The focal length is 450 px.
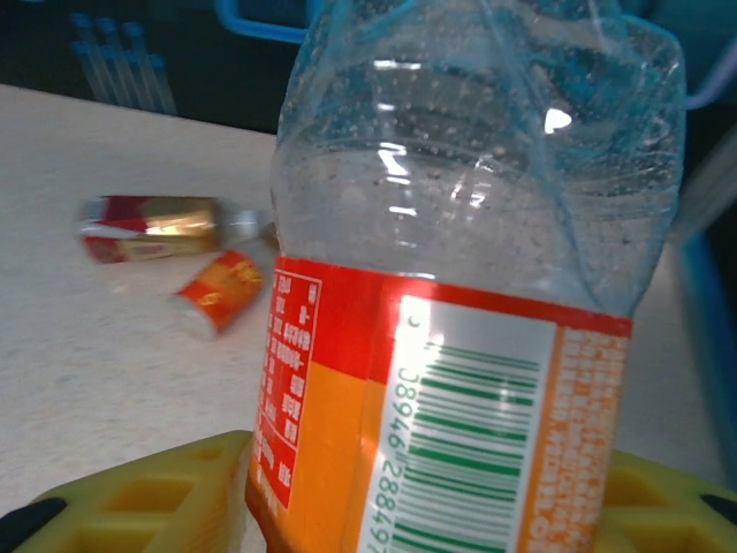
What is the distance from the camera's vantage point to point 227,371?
455 millimetres

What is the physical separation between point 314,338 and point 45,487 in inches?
17.75

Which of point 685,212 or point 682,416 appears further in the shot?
point 685,212

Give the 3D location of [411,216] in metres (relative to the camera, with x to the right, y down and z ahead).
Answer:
(0.006, -0.010, 0.067)

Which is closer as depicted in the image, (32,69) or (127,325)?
(127,325)

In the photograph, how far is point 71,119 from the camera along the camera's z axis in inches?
26.27

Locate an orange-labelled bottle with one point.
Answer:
(461, 288)

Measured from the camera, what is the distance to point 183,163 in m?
0.63

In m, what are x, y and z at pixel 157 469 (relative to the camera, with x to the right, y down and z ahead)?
(-0.034, 0.030, 0.071)

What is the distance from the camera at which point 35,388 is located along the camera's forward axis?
0.43 m

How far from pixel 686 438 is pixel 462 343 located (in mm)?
520

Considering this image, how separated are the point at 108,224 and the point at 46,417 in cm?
19.8

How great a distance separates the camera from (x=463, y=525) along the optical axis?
0.170 ft

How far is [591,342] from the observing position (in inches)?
2.19

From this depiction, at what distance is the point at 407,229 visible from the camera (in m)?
0.07

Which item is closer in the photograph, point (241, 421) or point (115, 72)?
point (241, 421)

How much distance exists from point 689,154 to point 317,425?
704 millimetres

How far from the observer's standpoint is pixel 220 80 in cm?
62.8
